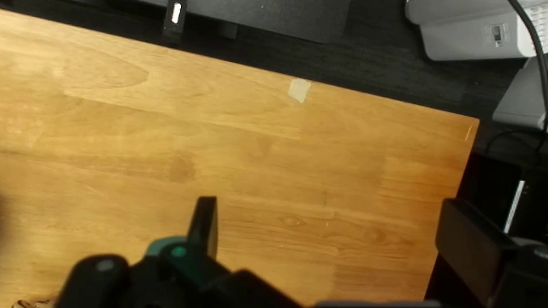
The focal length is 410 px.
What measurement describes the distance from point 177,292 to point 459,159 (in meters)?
0.525

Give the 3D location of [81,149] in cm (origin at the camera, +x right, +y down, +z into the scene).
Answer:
(-21.0, -0.5, 43.6)

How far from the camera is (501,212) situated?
1.027 metres

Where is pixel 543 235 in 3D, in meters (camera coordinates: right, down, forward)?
(0.669, 0.204, 1.063)

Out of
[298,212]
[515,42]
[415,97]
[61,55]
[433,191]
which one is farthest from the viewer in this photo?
[415,97]

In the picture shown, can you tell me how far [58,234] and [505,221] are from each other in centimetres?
97.8

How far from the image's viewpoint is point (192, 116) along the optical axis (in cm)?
46.0

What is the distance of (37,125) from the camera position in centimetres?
42.1

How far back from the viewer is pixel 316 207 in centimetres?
51.8

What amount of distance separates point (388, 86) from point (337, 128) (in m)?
0.980

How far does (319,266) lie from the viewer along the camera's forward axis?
0.535 metres

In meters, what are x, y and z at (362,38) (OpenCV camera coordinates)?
(0.282, -0.370, 1.359)

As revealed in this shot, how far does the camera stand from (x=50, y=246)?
0.448 metres

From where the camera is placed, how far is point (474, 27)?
1130 mm

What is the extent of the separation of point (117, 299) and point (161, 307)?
20 mm

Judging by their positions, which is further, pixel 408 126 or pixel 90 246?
pixel 408 126

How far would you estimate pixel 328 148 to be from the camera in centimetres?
50.7

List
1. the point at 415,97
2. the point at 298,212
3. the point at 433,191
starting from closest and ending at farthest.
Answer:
1. the point at 298,212
2. the point at 433,191
3. the point at 415,97

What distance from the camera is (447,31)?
1.237 metres

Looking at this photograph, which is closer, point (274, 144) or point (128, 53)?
point (128, 53)

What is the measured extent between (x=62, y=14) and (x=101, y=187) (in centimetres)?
84.9

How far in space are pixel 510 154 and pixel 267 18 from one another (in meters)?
1.317

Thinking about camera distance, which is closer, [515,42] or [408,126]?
[408,126]
